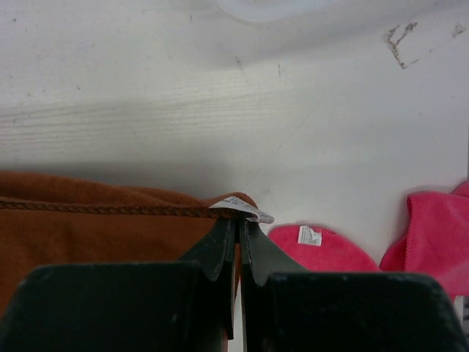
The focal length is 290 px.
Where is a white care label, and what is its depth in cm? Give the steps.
Pixel: (308, 236)
Opposite edges: (298, 234), (321, 237)
Apparent span = √((321 - 298)² + (237 - 234)²) = 23 px
True span ≈ 2.4 cm
Distance = focal length · true span / apparent span = 290 · 2.4 / 23 = 30.3 cm
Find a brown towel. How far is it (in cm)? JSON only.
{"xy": [59, 220], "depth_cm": 21.7}
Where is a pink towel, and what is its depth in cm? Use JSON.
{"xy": [434, 247], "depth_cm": 31.6}
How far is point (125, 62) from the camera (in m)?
0.270
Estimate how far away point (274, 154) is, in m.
0.305
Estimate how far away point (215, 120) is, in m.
0.291
